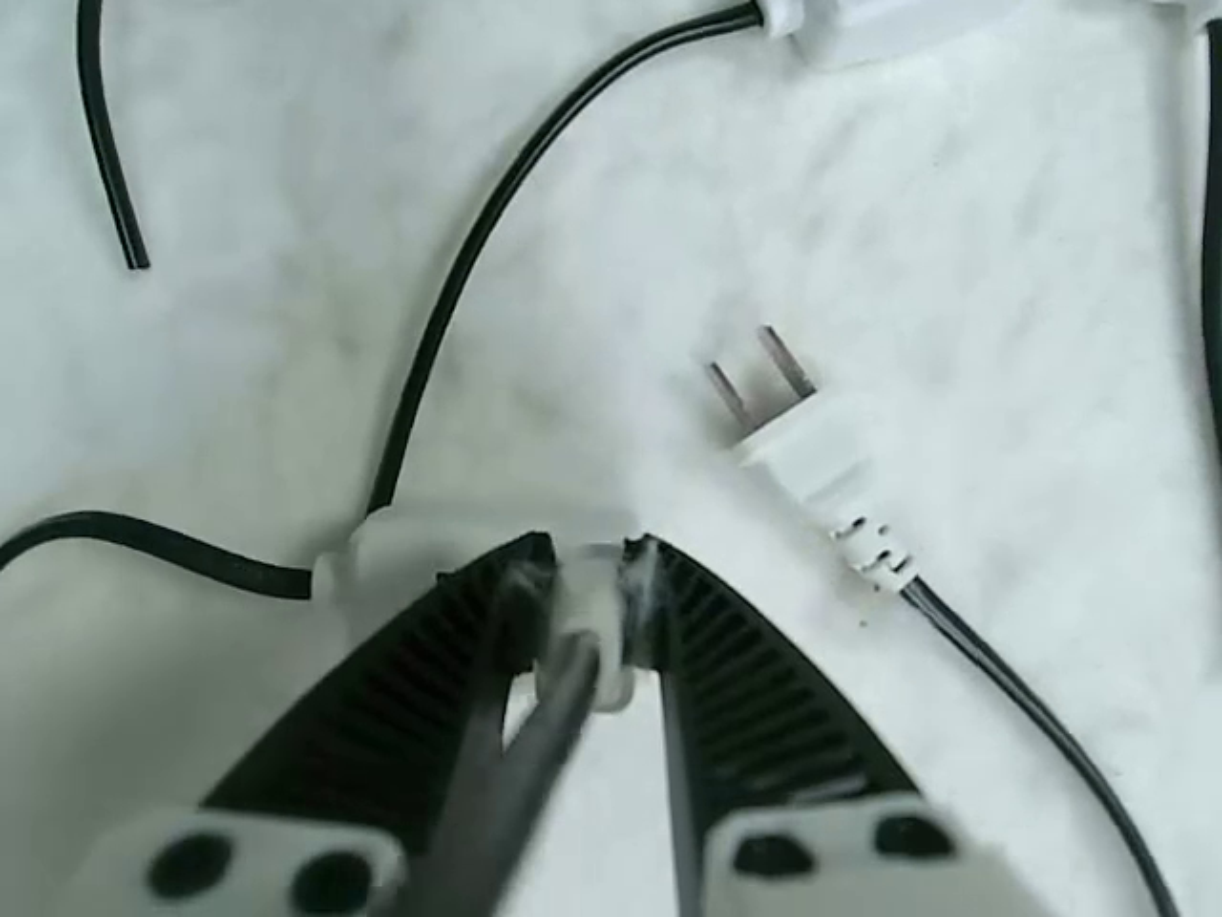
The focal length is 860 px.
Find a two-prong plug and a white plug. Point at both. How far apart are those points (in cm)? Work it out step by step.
Two-prong plug: at (808, 447), depth ≈ 16.2 cm
White plug: at (837, 33), depth ≈ 15.6 cm
Difference in the image plane ≈ 7.5 cm
Depth difference = 16.2 - 15.6 = 0.6 cm
Distance = √(difference in the image plane² + depth difference²) = √(7.5² + 0.6²) = 7.5 cm
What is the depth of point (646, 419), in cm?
16.6
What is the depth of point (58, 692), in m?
0.159
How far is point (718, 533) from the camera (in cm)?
16.8
